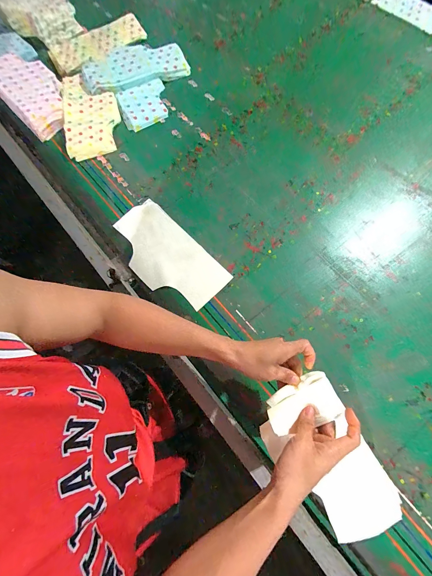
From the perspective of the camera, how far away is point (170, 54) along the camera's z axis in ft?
2.532

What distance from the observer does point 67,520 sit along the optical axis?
0.234 meters

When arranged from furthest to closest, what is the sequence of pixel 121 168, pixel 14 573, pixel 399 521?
pixel 121 168 → pixel 399 521 → pixel 14 573

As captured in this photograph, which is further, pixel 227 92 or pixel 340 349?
pixel 227 92

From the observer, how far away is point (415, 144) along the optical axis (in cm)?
66.9

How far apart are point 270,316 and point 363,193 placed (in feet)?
1.258

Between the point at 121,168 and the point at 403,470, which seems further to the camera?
the point at 121,168

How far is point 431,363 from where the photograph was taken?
1.665ft

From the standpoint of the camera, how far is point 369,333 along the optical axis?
53.2cm

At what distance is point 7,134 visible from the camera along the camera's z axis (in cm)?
66.0

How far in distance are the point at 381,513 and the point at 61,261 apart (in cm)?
79.4

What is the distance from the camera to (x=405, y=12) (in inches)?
31.93

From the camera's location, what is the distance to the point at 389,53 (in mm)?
796

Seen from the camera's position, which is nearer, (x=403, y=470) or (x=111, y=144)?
(x=403, y=470)

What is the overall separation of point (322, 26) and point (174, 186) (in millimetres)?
753

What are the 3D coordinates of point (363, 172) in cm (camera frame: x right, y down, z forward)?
(36.9, -29.1, 65.1)

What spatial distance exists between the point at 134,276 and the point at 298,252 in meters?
0.387

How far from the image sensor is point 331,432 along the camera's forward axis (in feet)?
1.300

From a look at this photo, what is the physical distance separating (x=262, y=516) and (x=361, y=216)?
0.610 m

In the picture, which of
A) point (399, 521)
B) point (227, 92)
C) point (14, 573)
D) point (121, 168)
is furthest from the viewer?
point (227, 92)

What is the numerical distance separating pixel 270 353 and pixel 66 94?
2.896 ft

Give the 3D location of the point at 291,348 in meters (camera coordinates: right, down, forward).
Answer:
(0.117, 0.093, 0.404)

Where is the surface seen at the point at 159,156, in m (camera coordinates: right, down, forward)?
(-0.154, -0.362, 0.712)
